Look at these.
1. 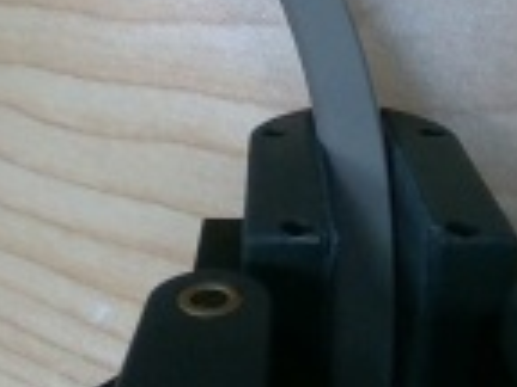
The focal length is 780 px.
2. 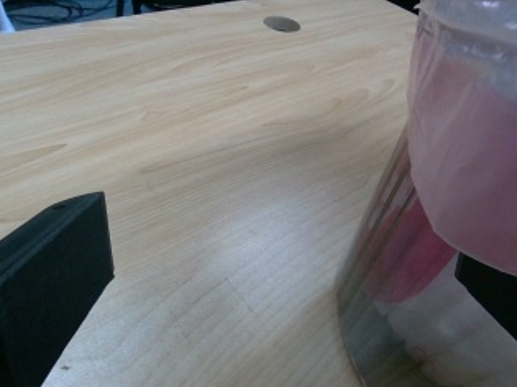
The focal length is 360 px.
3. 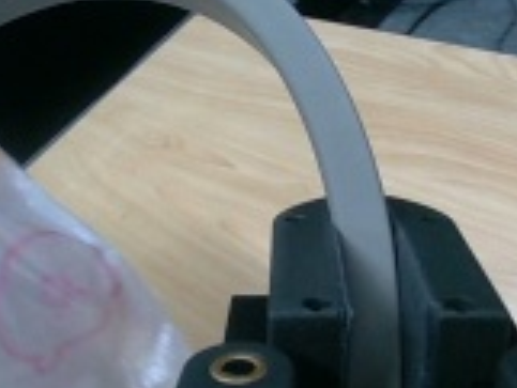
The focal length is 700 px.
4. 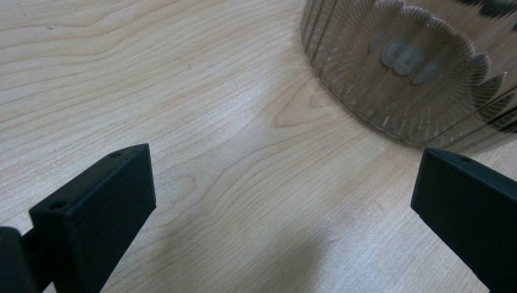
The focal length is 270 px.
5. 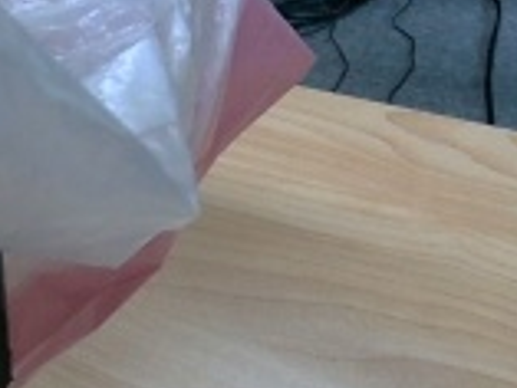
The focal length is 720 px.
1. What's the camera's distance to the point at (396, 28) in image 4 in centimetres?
11.6 centimeters
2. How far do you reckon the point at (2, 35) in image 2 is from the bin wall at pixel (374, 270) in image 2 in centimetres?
41.6 centimeters
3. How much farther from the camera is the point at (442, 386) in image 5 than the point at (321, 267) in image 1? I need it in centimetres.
16.2 centimeters
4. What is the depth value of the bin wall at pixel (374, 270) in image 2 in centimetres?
17.1 centimeters
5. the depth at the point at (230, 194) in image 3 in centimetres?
58.6 centimeters
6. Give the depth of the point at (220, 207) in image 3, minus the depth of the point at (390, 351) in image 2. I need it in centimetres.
41.1 centimeters
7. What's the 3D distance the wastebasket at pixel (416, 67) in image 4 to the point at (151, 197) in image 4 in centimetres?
12.3 centimeters
